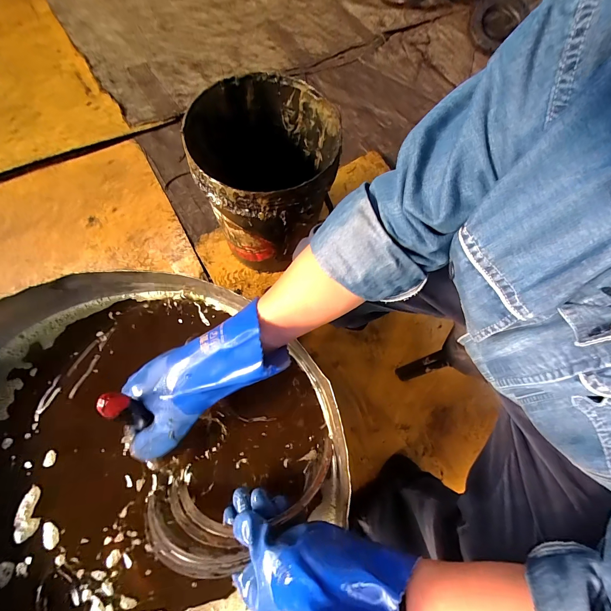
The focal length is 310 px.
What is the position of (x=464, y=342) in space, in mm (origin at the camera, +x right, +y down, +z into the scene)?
(201, 47, 388)

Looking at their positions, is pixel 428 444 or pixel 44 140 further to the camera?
pixel 44 140

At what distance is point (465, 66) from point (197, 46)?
3.442 ft

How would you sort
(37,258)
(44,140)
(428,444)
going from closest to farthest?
(428,444)
(37,258)
(44,140)

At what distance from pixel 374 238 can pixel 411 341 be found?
0.560 metres

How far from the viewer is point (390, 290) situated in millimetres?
320

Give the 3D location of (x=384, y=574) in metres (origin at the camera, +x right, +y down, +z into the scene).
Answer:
(0.069, 0.235, 0.268)

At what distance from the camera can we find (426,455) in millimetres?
712

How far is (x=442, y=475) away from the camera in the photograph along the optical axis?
0.699m

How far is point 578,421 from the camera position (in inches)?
10.09

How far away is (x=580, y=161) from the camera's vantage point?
0.177 meters

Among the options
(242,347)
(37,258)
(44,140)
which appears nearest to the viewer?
(242,347)

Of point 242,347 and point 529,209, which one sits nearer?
point 529,209

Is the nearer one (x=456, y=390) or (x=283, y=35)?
(x=456, y=390)

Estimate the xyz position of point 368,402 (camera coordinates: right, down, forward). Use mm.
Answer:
(152, 234, 745)

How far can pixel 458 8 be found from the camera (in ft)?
3.698

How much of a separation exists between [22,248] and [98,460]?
2.427ft

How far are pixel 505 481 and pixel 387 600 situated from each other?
0.206 metres

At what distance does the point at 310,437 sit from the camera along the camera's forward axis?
17.21 inches

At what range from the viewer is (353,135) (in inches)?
36.88

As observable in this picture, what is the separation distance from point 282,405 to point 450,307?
0.279 metres

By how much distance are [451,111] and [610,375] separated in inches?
8.70

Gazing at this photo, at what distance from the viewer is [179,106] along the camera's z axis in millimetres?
915
